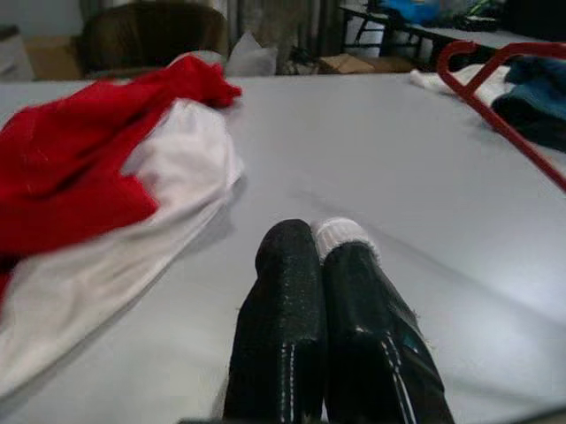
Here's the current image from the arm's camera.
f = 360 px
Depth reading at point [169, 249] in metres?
About 0.290 meters.
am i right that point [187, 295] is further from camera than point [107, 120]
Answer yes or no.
No.
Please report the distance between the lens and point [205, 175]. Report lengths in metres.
About 0.343 meters.
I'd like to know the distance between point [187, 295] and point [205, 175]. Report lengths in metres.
About 0.121 meters.
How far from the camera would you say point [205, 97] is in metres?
About 0.549 meters.
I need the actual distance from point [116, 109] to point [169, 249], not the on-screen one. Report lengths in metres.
About 0.169 meters.
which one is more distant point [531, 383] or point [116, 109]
Point [116, 109].
